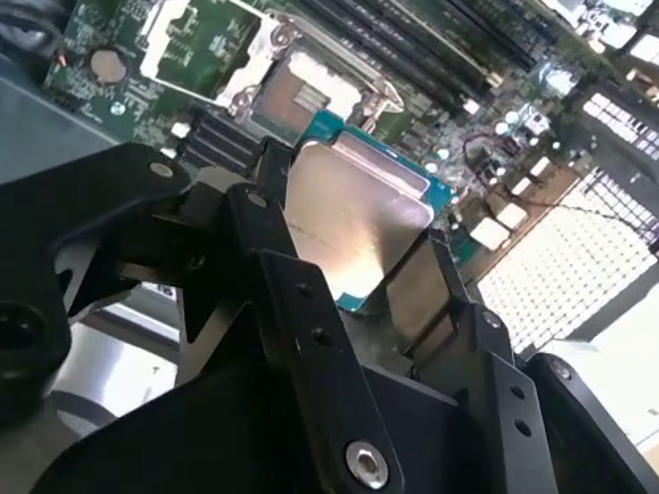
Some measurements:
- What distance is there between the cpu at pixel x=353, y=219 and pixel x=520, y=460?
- Approx. 7.8 cm
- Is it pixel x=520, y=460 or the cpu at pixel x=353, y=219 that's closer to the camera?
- Pixel x=520, y=460
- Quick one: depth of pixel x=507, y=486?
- Approx. 7.1 cm
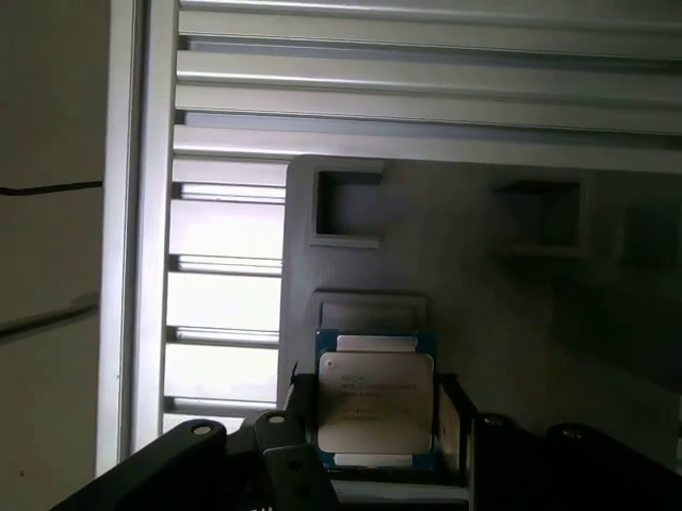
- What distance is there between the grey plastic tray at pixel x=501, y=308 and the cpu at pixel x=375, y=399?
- Approx. 10.4 cm
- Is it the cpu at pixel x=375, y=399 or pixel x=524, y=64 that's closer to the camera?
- The cpu at pixel x=375, y=399
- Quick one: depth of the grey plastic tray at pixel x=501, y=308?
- Approx. 22.4 cm
